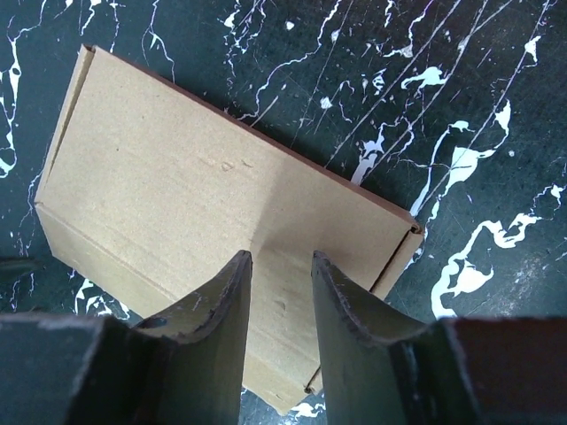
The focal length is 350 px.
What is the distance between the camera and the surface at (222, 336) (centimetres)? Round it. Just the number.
8
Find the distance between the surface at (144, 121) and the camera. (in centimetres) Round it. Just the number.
16
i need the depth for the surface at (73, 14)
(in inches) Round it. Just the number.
9
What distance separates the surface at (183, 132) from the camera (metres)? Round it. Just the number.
0.16
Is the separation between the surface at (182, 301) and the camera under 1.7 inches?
No
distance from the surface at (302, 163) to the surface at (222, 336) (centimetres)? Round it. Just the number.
9
